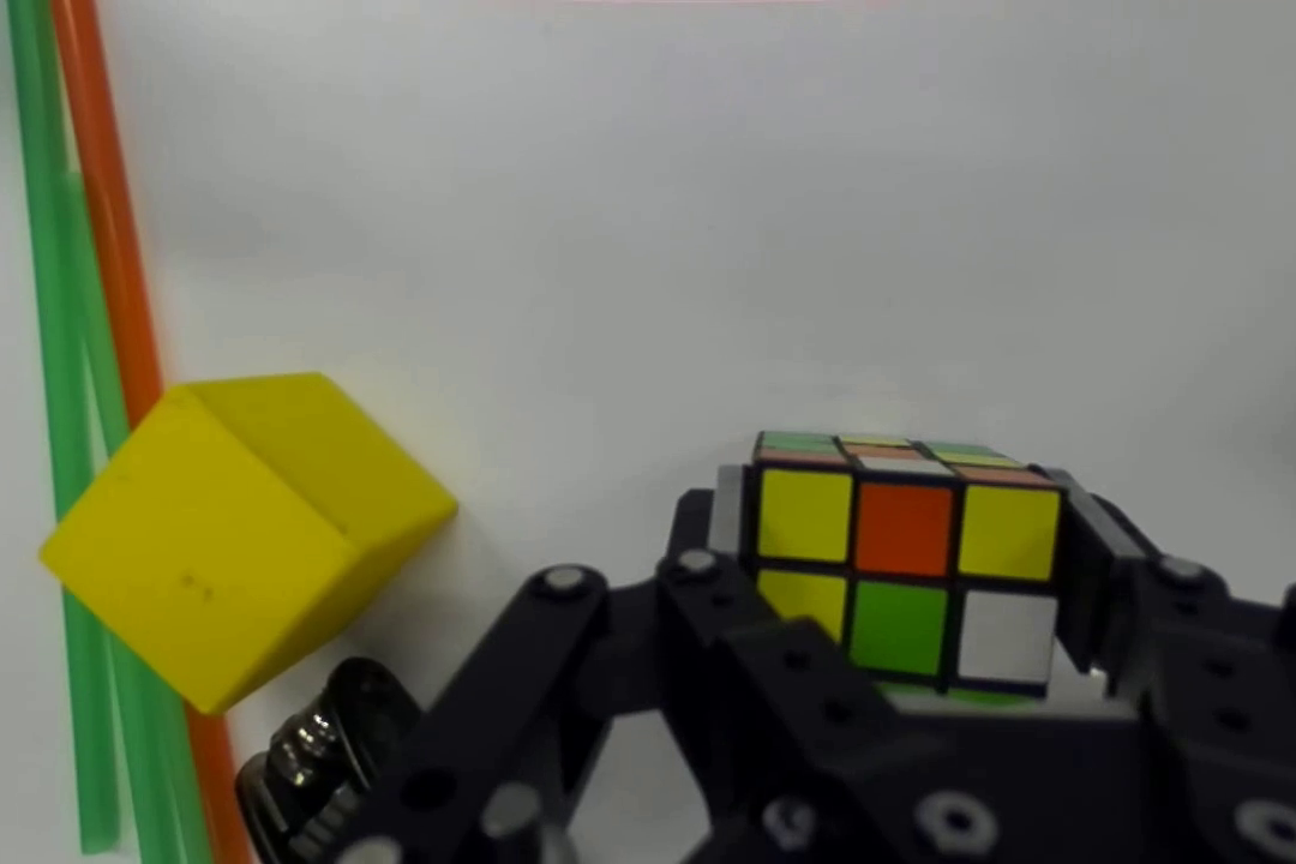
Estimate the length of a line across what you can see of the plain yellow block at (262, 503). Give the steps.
Physical size ≈ 7.1 cm
Endpoints: (128, 645), (357, 404)
Size in the image = √((357 − 128)² + (645 − 404)²) = 332 px
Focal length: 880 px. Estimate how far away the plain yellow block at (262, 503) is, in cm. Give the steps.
Distance = focal length × physical size ÷ size in the image = 880 × 7.1 ÷ 332 = 18.8 cm
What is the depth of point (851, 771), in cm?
8.1
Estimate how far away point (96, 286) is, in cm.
22.5
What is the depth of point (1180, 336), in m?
0.206
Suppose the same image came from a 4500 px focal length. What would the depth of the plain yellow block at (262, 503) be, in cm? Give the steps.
Distance = focal length × physical size ÷ size in the image = 4500 × 7.1 ÷ 332 = 96.2 cm
